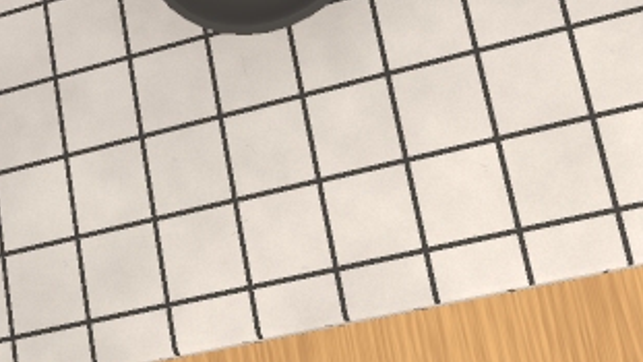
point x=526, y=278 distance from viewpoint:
34.1 centimetres
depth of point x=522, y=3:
35.4 centimetres
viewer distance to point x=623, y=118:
34.1 centimetres
